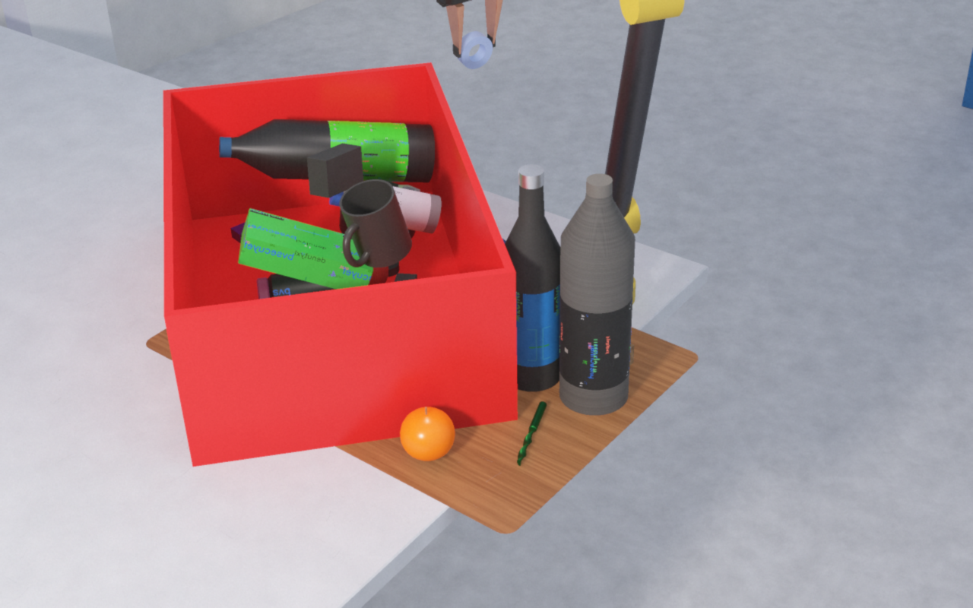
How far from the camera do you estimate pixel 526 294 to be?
5.438 feet

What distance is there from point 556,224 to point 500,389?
487mm

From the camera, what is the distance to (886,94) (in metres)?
4.385

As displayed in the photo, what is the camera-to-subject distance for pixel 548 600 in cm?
260.5

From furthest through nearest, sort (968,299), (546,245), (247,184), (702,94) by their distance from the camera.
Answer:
1. (702,94)
2. (968,299)
3. (247,184)
4. (546,245)

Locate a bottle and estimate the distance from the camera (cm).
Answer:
(308, 137), 197.0 cm

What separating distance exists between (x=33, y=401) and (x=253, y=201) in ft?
1.692

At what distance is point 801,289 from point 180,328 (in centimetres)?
225.4

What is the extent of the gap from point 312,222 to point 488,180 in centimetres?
191.0

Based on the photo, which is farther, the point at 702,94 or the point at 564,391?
the point at 702,94

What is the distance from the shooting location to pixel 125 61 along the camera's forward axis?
4614 mm

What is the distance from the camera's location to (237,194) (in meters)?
2.105

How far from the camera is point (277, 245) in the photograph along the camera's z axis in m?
1.750

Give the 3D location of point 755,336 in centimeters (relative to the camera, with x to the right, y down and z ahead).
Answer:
(65.5, 7.8, 330.3)

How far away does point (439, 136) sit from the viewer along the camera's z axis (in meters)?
1.992

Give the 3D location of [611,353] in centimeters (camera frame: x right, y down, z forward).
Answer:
(15.2, 5.9, 164.8)

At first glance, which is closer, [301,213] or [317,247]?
[317,247]

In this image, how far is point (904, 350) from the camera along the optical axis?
324.0 cm
